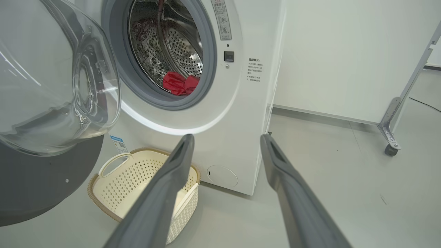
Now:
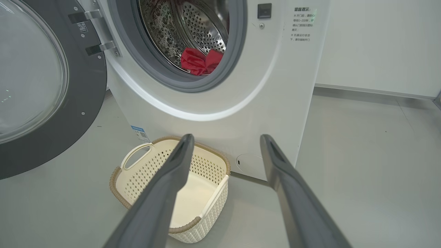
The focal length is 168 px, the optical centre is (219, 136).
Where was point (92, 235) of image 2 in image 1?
[64, 239]
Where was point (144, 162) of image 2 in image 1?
[121, 171]
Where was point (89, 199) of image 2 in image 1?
[62, 205]
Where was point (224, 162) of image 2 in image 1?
[195, 171]
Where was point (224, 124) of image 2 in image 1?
[197, 138]
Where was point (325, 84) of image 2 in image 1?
[291, 108]
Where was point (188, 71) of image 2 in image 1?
[169, 91]
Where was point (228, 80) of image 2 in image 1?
[202, 103]
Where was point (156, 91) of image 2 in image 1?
[138, 106]
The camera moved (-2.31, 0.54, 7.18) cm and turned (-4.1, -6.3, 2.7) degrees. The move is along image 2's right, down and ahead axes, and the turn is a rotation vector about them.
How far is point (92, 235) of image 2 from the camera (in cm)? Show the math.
Same point in image 1: (64, 239)
Lens distortion: too large to triangulate
Estimated depth ~ 46.4 cm
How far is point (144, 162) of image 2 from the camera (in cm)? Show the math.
Same point in image 1: (121, 171)
Lens distortion: small
Corrected for the turn = (121, 171) rotated by (4.1, 6.3, -2.7) degrees = (147, 161)
Shift in x = 147 - 144 = 3 px, too small to triangulate
Estimated depth ~ 51.4 cm
